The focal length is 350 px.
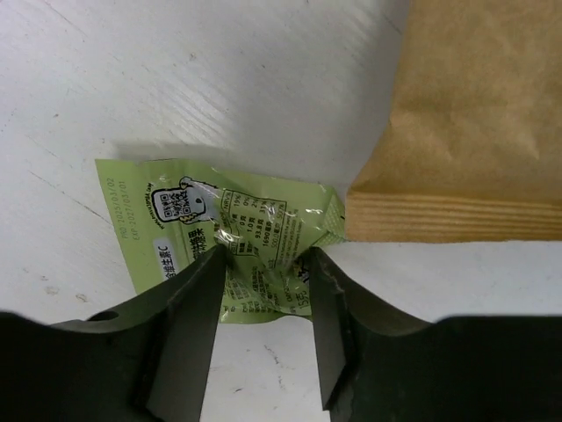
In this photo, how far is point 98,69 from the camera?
12.2 cm

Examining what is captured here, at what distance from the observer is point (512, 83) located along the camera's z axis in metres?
0.079

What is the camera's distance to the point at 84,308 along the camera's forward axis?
175 mm

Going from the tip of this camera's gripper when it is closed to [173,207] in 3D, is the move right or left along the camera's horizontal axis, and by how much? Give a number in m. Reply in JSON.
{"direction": "left", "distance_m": 0.038}

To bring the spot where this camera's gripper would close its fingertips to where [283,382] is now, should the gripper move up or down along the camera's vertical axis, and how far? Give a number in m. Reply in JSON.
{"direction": "down", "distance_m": 0.077}

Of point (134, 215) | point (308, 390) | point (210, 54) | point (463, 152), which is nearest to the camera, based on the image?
point (463, 152)

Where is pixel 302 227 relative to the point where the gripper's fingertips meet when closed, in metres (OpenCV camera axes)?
(0.015, -0.012, -0.011)

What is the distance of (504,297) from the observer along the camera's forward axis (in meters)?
0.158

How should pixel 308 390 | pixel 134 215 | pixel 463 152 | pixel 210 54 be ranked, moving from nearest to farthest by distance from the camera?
pixel 463 152 → pixel 210 54 → pixel 134 215 → pixel 308 390

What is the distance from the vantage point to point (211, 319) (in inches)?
4.47

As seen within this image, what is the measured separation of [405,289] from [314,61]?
0.106 meters

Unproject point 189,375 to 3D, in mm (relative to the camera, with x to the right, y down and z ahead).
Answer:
(-23, 40, 87)

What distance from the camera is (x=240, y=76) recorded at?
12.0cm

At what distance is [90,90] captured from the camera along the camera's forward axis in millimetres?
125

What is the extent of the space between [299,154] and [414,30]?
0.057 meters

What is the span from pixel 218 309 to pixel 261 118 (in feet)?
0.237

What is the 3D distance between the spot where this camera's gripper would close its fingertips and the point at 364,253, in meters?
0.043

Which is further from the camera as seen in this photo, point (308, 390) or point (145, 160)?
point (308, 390)

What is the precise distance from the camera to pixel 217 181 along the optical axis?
0.136 m

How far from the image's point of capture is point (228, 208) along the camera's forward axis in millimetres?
139

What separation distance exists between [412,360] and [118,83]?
13.0 centimetres

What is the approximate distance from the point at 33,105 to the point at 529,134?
0.533 feet

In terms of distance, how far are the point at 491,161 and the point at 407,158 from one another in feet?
0.070

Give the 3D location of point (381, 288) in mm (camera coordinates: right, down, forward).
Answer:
(46, 34, 159)

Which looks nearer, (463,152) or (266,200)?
(463,152)

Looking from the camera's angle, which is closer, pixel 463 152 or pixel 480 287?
pixel 463 152

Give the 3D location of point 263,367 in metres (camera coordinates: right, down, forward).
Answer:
(-0.010, 0.082, 0.187)
